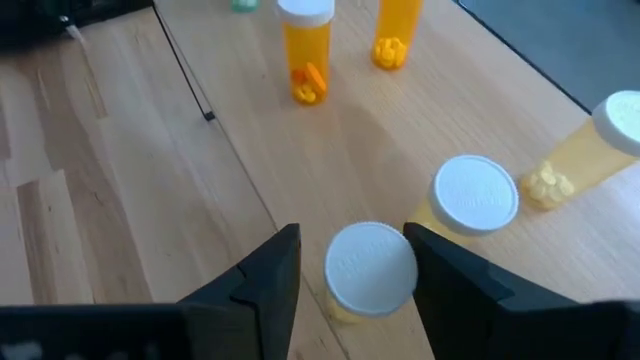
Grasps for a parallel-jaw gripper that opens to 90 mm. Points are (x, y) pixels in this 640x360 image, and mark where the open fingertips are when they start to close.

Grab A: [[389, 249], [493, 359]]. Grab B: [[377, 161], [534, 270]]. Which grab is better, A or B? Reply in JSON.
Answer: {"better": "B", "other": "slips"}

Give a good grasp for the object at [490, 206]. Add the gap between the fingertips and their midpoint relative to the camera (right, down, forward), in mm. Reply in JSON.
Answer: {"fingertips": [[399, 181], [493, 269]], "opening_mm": 48, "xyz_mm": [46, 17, 128]}

